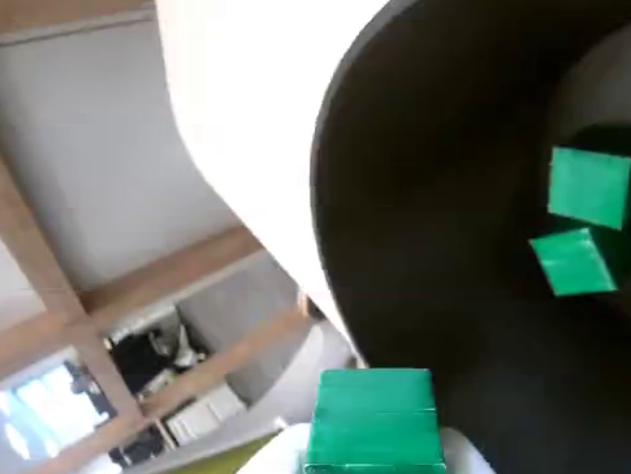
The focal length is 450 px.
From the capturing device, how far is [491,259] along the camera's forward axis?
0.180 metres

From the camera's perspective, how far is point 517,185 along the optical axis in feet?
0.571

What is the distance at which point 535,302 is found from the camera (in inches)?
7.14

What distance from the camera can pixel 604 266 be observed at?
15.2 centimetres

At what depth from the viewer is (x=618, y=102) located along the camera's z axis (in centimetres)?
15.1

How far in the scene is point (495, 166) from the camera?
167 millimetres

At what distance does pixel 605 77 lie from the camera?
0.492ft

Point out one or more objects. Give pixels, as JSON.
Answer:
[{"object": "pot", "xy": [366, 195]}, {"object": "loose blocks", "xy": [590, 188]}]

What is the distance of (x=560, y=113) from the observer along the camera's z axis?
163mm
